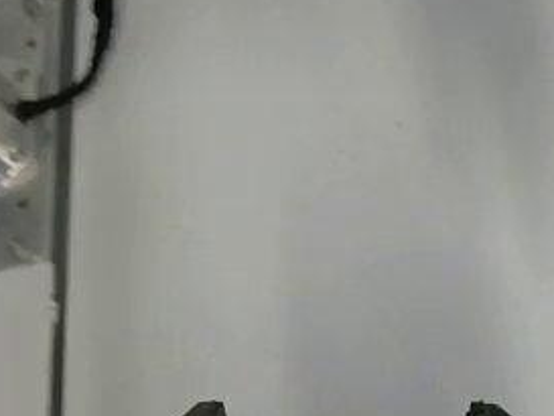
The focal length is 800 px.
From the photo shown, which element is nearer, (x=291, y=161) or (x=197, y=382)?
(x=197, y=382)

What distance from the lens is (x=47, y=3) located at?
22.85 inches

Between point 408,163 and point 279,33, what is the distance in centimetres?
13.0

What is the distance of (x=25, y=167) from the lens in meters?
0.524

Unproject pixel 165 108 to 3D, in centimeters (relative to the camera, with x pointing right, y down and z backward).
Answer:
(-6.9, -6.2, -52.8)

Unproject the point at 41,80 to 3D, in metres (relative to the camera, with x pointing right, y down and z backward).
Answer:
(-0.151, -0.081, -0.549)

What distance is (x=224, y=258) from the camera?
0.471m

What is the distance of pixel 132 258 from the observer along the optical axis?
1.599 feet

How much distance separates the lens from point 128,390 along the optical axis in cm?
45.2

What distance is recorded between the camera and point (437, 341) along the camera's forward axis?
415 mm

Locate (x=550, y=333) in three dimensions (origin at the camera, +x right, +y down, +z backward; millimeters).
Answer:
(143, 65, -401)

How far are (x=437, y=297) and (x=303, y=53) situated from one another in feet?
0.606

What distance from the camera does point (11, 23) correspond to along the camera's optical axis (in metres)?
0.577

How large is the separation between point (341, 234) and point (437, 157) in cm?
7.1

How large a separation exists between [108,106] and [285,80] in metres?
0.118

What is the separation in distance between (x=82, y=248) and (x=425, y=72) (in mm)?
234

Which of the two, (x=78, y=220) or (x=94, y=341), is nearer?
(x=94, y=341)

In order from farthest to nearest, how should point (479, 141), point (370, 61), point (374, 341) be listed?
point (370, 61) → point (479, 141) → point (374, 341)

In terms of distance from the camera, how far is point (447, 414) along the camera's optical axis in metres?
0.397

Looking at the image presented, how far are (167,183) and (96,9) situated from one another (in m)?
0.142

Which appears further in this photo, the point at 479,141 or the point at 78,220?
the point at 78,220

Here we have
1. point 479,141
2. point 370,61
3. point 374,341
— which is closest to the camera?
point 374,341

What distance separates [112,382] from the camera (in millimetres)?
457
